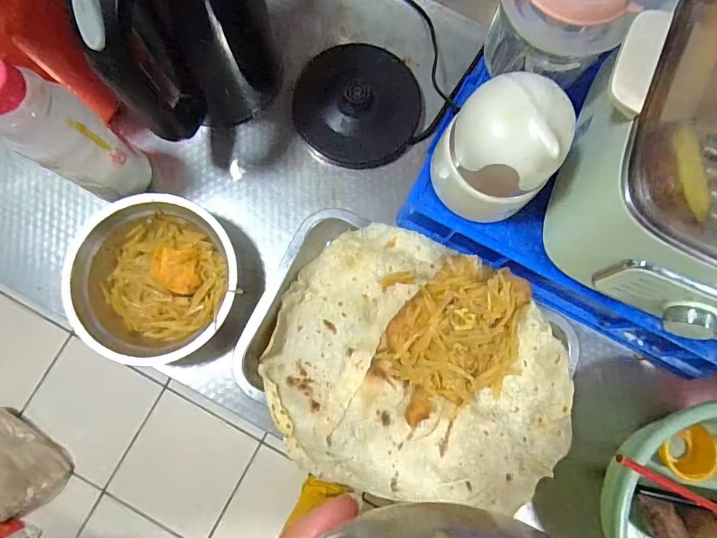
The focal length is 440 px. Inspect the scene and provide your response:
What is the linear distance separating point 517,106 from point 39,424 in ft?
4.708

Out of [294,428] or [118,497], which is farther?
[118,497]

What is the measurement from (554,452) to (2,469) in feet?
4.229

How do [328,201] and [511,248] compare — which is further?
[328,201]

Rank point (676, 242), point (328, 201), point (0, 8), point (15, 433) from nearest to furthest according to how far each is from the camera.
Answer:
point (676, 242), point (0, 8), point (328, 201), point (15, 433)

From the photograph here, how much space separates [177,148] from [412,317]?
33.4cm

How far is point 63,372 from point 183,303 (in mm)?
1011

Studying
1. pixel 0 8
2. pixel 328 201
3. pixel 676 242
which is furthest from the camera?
pixel 328 201

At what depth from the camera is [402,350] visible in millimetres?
417

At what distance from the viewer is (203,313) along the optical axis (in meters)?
0.448

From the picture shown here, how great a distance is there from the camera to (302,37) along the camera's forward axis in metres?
0.532

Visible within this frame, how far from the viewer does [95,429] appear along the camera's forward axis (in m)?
1.205

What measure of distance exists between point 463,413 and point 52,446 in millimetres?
1235

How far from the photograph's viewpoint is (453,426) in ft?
1.386

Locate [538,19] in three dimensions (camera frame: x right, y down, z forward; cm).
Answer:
(14.5, -20.2, 35.2)

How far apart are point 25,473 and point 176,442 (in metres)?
0.358

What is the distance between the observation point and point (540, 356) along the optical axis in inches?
17.65

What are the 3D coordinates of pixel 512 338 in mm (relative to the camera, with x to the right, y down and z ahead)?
(155, 70, 439)

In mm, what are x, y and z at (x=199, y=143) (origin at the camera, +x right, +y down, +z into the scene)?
(-184, -145, 503)

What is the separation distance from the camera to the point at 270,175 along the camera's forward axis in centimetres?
50.1

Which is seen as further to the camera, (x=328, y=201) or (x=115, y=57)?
(x=328, y=201)

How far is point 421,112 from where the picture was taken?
50.2 centimetres

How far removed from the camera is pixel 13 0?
1.168 feet
